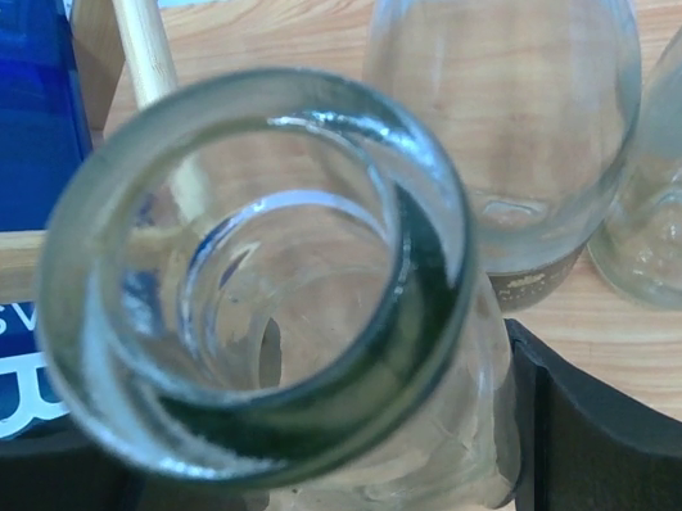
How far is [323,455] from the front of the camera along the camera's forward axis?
0.204 ft

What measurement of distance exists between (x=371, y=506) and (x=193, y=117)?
73 millimetres

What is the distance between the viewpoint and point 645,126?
6.52 inches

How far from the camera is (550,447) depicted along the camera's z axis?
90mm

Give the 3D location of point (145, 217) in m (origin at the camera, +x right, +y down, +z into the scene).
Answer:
(-0.025, -0.005, 0.076)

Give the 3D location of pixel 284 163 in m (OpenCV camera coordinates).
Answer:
(-0.008, -0.014, 0.083)

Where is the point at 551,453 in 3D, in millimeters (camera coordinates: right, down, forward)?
(36, 34, 90)

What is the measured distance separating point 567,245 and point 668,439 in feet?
0.361

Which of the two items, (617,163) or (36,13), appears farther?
(36,13)

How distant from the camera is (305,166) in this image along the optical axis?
0.275 feet

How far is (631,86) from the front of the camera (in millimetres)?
125

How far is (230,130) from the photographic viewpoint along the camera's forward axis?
7.8cm

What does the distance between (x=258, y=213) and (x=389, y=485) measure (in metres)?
0.054

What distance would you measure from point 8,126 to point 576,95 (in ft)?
0.587

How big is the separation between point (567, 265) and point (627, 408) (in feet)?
0.404

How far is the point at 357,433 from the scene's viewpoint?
0.063 m

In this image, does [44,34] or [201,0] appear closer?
[44,34]

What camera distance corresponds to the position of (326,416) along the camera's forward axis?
0.063 m

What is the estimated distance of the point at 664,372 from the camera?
25.2 centimetres

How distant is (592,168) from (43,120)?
0.180 m

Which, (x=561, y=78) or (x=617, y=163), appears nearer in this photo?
(x=561, y=78)

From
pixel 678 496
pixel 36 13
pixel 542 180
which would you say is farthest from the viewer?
pixel 36 13

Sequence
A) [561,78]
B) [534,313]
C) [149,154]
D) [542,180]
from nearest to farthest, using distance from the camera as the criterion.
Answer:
[149,154]
[561,78]
[542,180]
[534,313]
